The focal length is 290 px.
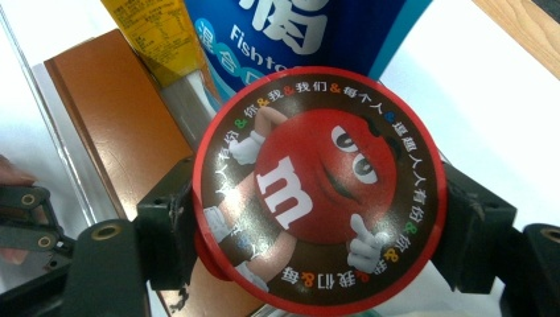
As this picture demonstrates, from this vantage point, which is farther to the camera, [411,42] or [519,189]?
[411,42]

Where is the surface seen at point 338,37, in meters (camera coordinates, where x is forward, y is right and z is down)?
(0.084, 0.018, -0.036)

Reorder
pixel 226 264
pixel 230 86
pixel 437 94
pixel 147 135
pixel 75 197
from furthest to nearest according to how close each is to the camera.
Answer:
pixel 437 94
pixel 75 197
pixel 147 135
pixel 230 86
pixel 226 264

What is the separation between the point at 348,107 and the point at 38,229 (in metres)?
0.16

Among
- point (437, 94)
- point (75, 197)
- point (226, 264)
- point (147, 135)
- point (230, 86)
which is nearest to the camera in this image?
point (226, 264)

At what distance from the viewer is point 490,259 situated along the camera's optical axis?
0.227 feet

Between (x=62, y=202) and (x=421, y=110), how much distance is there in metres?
0.28

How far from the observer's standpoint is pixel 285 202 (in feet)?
0.25

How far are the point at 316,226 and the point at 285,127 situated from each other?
1.10 inches

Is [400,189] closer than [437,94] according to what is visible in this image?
Yes

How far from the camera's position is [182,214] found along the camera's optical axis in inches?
2.91

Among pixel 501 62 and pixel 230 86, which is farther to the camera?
pixel 501 62

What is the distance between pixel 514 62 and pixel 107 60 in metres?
0.32

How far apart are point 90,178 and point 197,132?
3.35 inches

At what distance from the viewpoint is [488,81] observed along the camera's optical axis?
0.24m

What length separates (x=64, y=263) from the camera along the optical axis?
0.15 meters

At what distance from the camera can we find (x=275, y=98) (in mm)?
81

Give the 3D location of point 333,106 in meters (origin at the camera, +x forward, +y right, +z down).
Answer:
(0.081, 0.015, -0.015)

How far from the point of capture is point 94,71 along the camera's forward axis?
0.17 metres

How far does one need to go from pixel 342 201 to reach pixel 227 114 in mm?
39

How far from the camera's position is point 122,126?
0.16 m

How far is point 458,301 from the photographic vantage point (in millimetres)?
188

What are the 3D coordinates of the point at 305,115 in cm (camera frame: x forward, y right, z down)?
(8.1, 0.8, -1.2)
